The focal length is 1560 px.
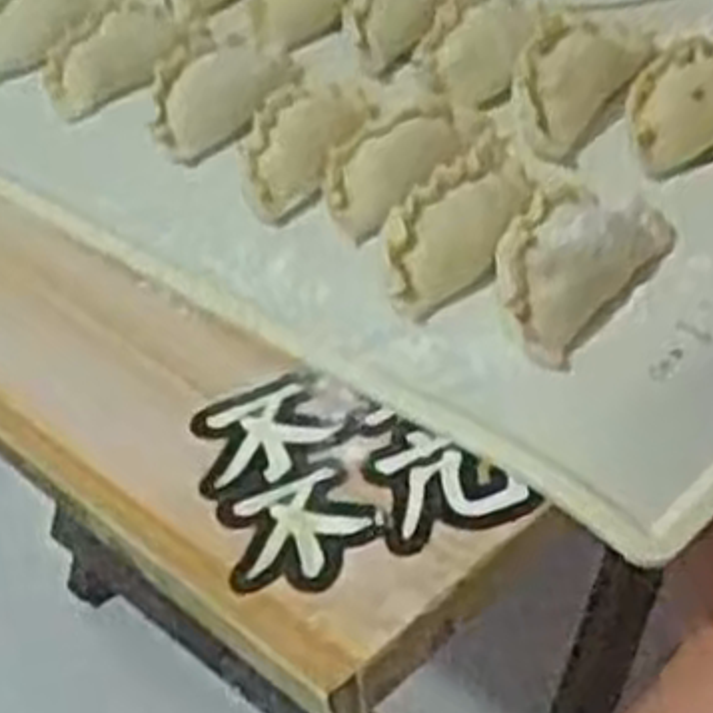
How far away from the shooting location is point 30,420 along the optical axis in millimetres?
409

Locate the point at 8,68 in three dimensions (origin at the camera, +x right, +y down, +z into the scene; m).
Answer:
(-0.118, -0.097, 0.543)

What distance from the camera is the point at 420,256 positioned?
415mm

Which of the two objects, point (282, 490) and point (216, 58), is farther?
point (216, 58)

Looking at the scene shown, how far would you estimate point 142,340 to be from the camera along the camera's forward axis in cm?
43.3

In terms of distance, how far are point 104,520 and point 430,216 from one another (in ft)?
0.39

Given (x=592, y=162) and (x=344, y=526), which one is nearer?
(x=344, y=526)

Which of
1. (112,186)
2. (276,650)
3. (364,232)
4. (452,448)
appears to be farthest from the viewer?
(112,186)

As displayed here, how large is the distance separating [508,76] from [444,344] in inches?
4.43

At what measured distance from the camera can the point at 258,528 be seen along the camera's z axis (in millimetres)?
374

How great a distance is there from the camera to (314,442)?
0.39 m

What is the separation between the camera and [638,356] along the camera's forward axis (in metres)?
0.39

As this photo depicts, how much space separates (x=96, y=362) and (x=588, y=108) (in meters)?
0.16

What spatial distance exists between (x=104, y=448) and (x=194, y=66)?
146mm

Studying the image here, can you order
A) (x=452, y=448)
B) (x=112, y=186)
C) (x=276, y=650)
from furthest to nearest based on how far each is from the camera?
(x=112, y=186), (x=452, y=448), (x=276, y=650)

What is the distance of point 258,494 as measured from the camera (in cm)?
38.2

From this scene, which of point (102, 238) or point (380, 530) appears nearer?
point (380, 530)

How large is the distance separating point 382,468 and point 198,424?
54mm

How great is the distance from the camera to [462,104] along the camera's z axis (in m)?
0.47

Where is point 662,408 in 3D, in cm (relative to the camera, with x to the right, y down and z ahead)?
(7.4, 1.3, 37.7)

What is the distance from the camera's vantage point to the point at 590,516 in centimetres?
35.7

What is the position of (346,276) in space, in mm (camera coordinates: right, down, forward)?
(-3, -22, 434)

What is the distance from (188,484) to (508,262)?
0.324 ft
